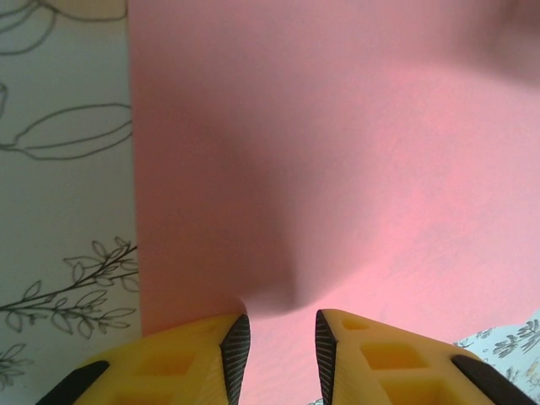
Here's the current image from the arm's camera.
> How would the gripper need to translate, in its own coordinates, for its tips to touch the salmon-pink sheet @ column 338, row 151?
right: 15mm, up: 47mm and forward: 11mm
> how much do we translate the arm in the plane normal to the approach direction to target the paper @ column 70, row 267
left: 42mm and up: 32mm
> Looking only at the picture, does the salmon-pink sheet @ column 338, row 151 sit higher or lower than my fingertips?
higher
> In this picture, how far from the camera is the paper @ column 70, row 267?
~64mm
